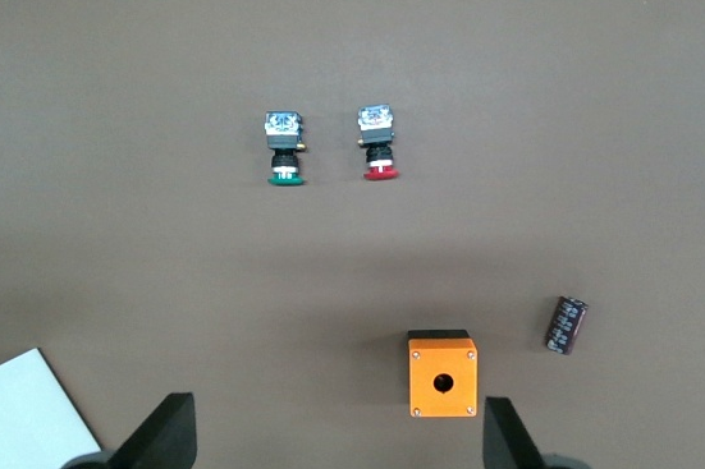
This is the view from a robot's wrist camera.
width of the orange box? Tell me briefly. The breadth of the orange box is about 2.8 inches.
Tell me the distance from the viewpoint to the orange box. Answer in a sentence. From the look of it, the orange box is 20.9 inches from the camera.
